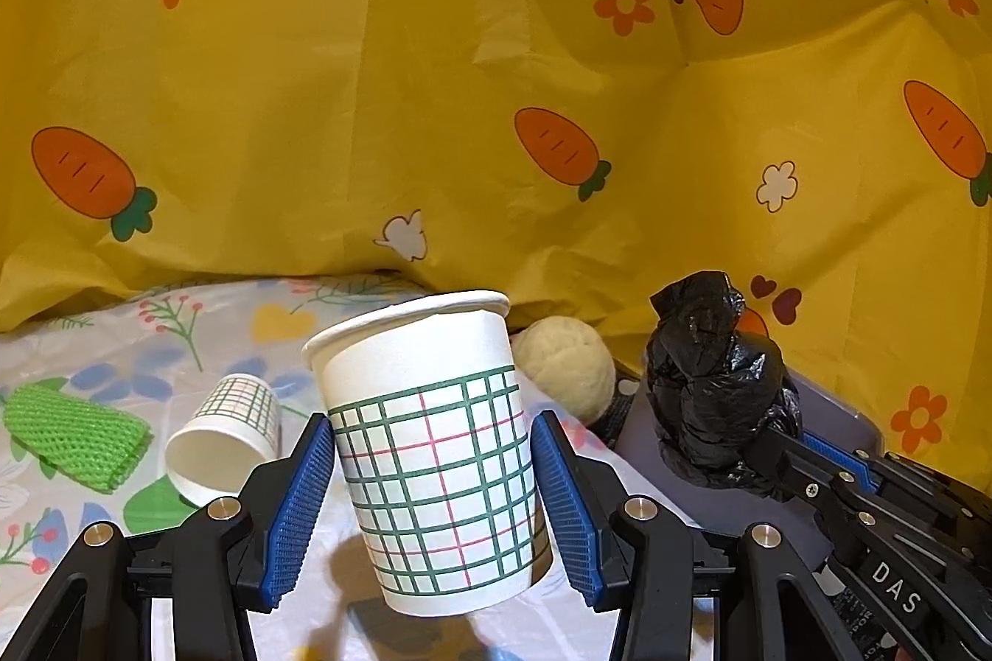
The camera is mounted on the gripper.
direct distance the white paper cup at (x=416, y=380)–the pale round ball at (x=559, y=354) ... 412 millimeters
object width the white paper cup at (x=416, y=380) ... 45 millimeters
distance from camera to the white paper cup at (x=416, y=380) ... 98 millimeters
